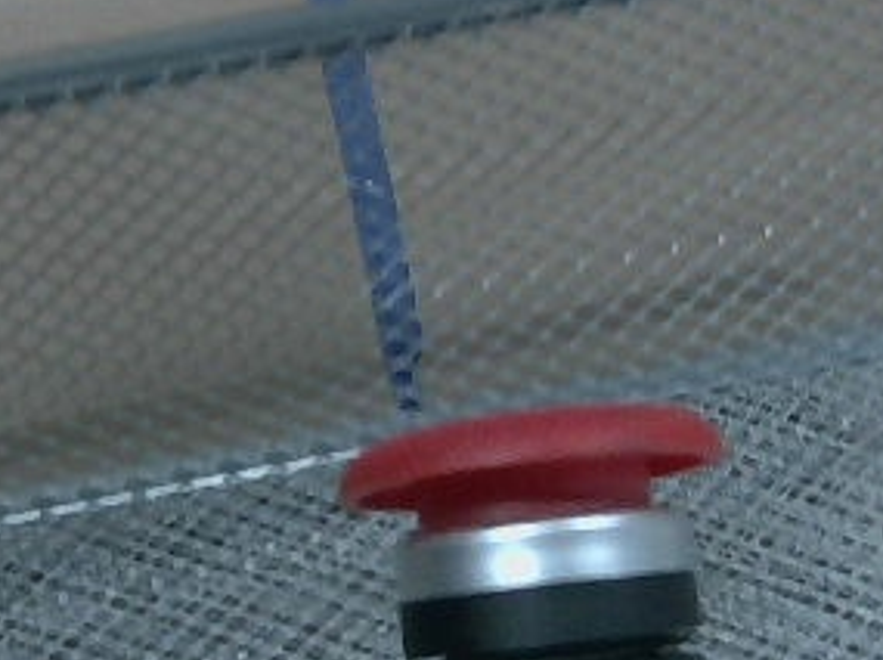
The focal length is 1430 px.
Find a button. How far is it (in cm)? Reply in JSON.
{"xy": [534, 491], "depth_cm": 15.8}
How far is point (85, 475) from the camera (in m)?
0.333
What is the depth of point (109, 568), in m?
0.325
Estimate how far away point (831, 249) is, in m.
0.337
